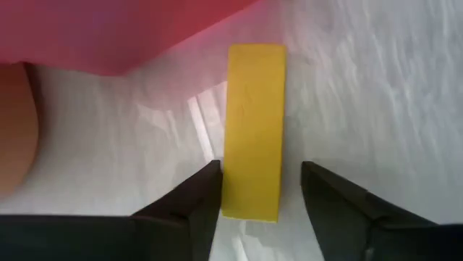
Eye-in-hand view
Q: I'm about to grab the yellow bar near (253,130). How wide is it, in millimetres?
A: 25
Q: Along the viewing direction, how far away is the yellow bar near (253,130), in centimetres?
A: 10.3
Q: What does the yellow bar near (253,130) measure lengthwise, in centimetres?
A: 7.7
